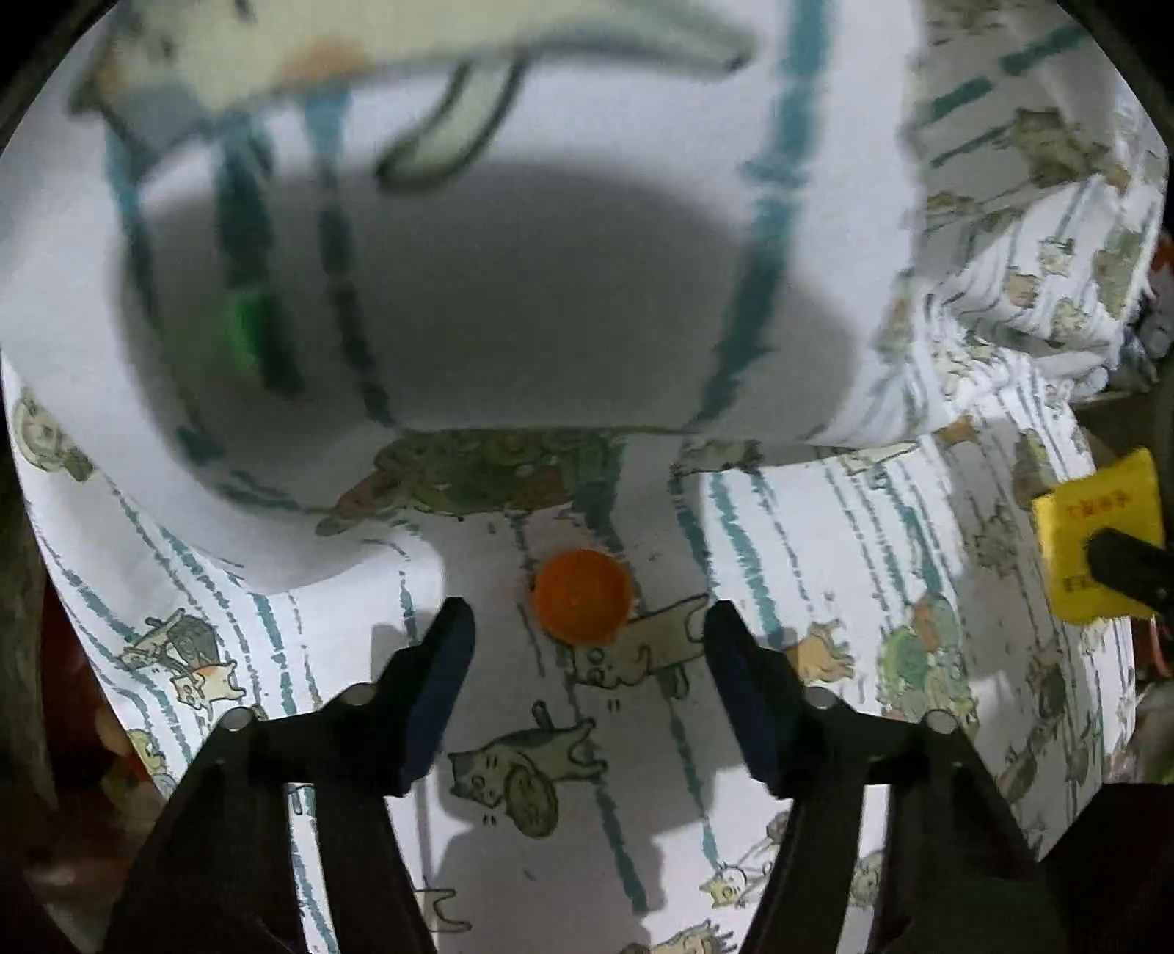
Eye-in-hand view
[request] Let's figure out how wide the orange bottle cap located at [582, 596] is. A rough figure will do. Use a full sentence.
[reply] The orange bottle cap located at [582, 596] has a width of 3 centimetres.
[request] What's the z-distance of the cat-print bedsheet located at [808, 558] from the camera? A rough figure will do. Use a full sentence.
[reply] As far as I can tell, the cat-print bedsheet located at [808, 558] is 15 centimetres from the camera.
